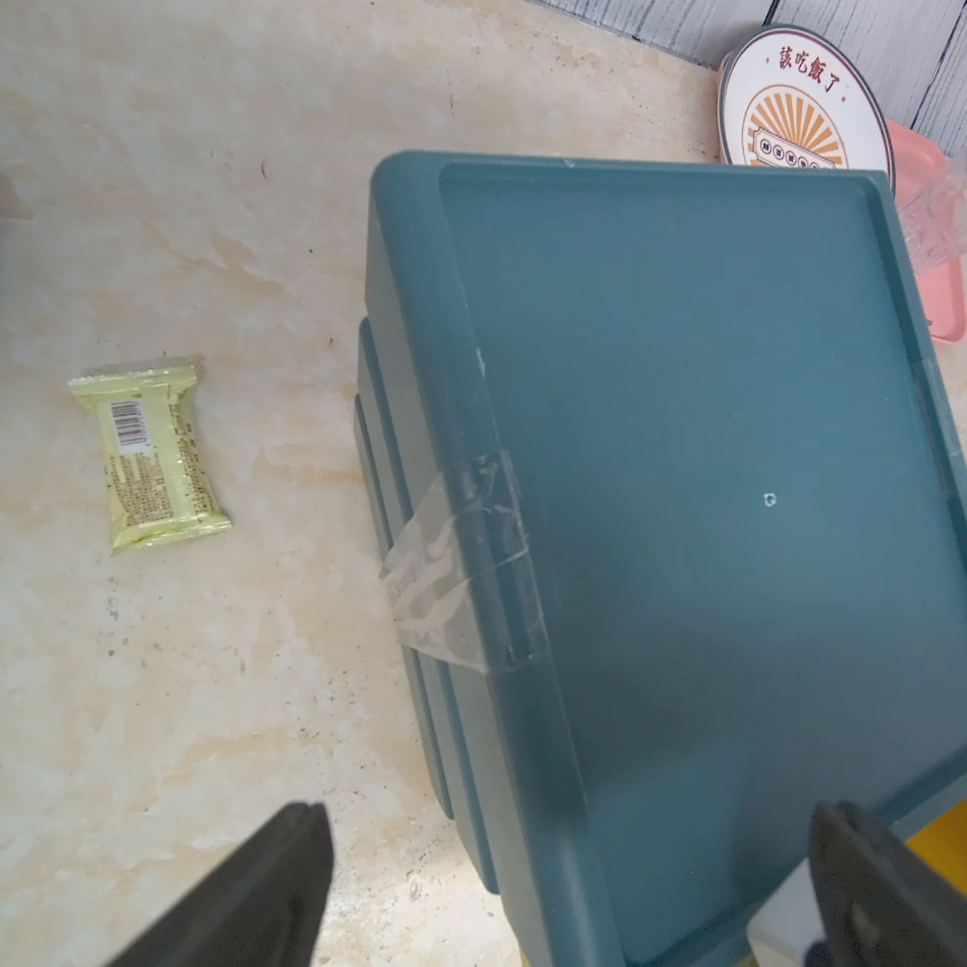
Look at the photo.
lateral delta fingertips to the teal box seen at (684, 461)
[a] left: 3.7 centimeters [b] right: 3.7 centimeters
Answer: b
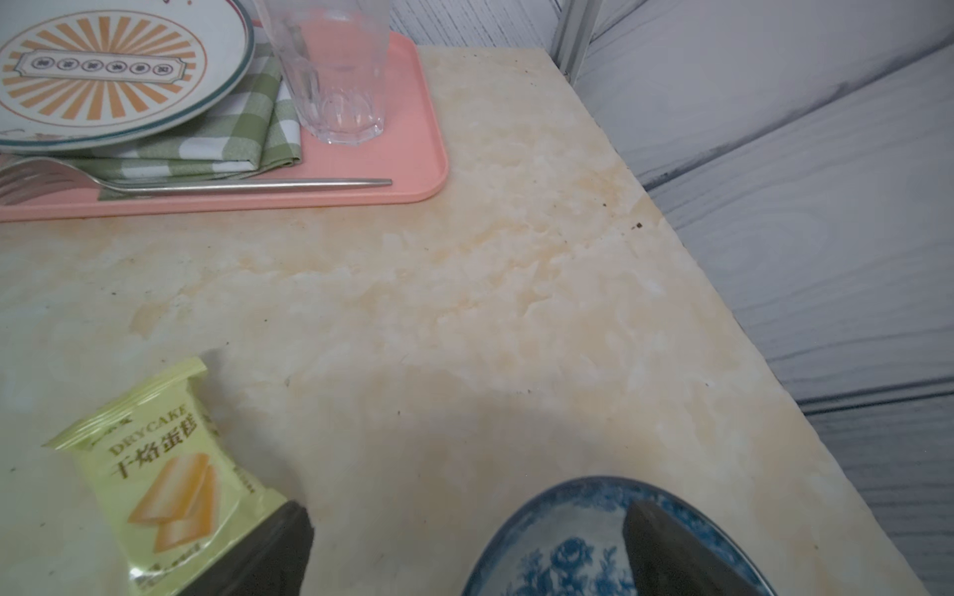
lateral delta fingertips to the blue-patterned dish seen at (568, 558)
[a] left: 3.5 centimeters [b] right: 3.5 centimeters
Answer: b
